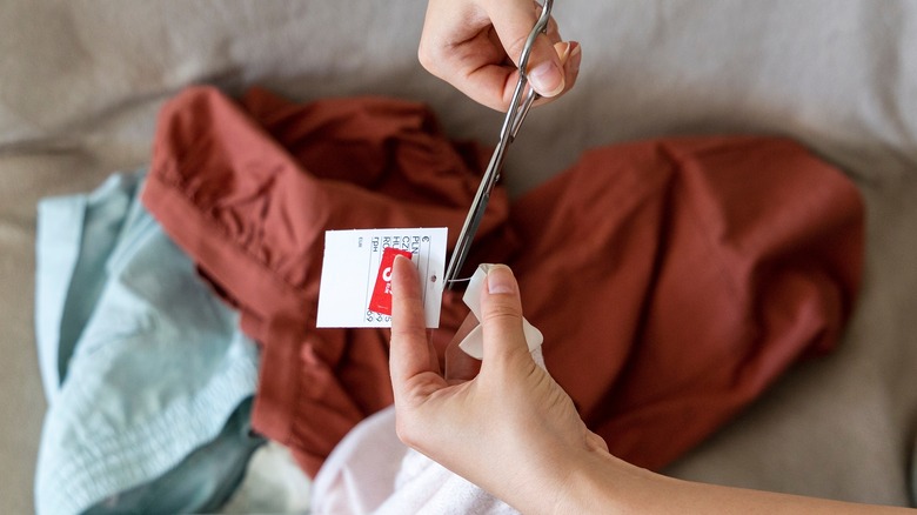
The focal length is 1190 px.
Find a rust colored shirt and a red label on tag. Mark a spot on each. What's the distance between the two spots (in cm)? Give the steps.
Rust colored shirt: pixel (579, 252), depth: about 72.3 cm
Red label on tag: pixel (385, 281), depth: about 50.8 cm
Difference across the image: about 10.6 cm
Depth difference = 72.3 - 50.8 = 21.5 cm
Distance = sqrt(difference across the image^2 + depth difference^2) = sqrt(10.6^2 + 21.5^2) = 24.0 cm
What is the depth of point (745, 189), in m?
0.748
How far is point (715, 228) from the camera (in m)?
0.724
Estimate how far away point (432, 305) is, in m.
0.509
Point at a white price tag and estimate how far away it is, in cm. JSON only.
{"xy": [373, 273], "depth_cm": 51.1}
